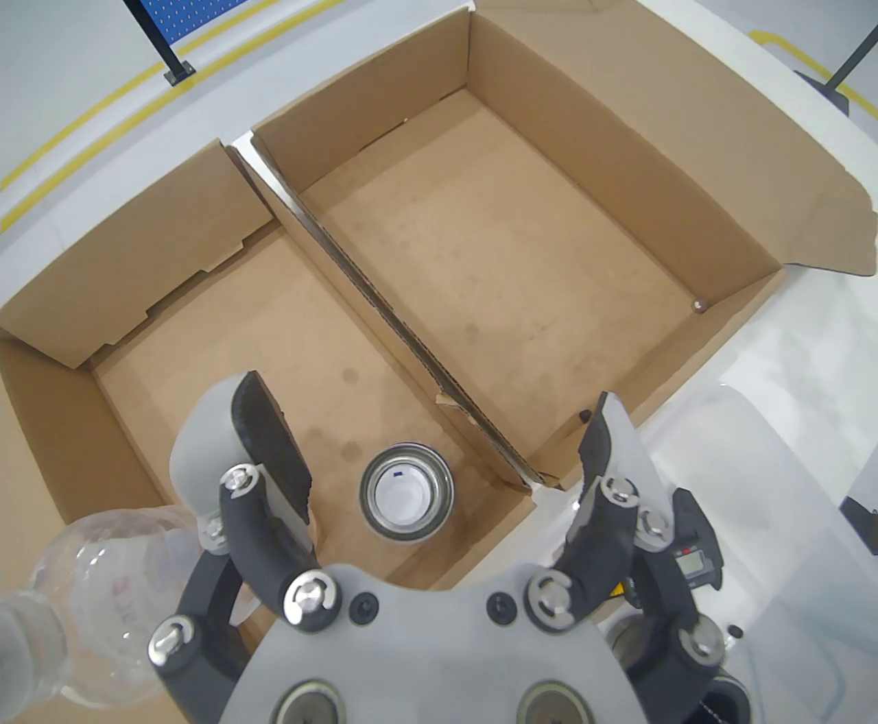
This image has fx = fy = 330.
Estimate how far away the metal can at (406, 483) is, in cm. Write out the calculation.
Physical size ≈ 4.2 cm
Endpoints: (406, 442), (406, 541)
Size in pixels = 541 − 442 = 99 px
Distance from the camera = focal length × physical size / size in pixels = 330 × 4.2 / 99 = 14.0 cm
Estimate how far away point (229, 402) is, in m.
0.100
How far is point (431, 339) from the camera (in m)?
0.259
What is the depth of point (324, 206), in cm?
28.7
